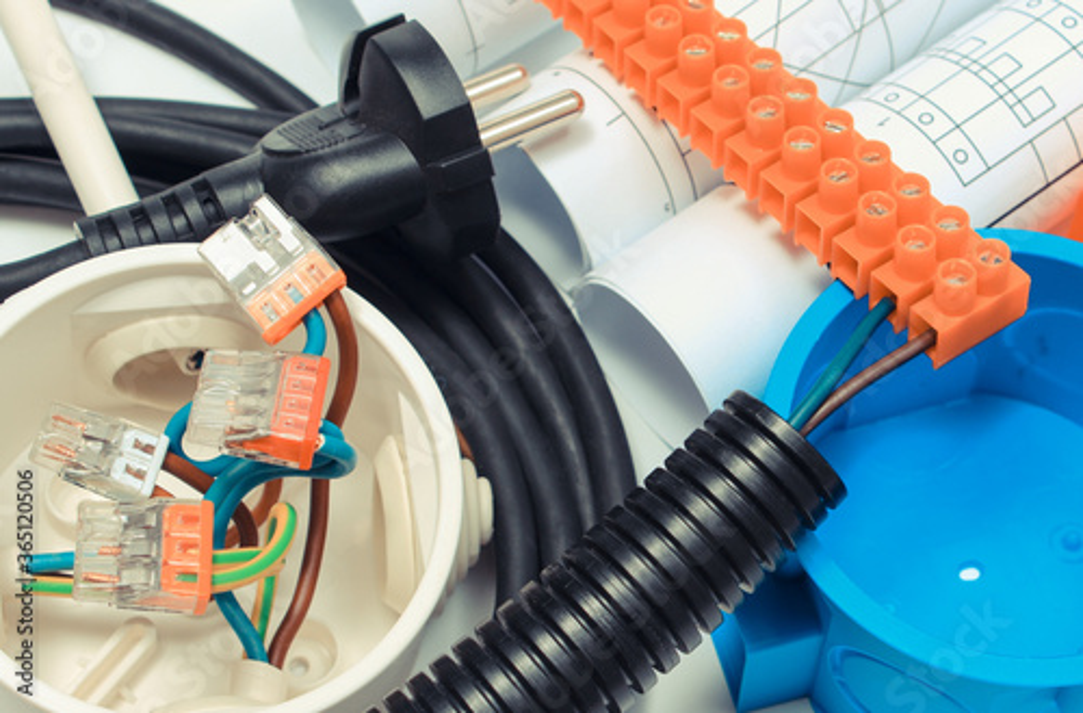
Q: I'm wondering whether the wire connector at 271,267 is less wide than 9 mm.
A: No
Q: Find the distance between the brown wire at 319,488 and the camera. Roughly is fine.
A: The brown wire at 319,488 sits about 348 mm away.
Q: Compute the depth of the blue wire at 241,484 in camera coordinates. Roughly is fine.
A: Its depth is about 333 mm.
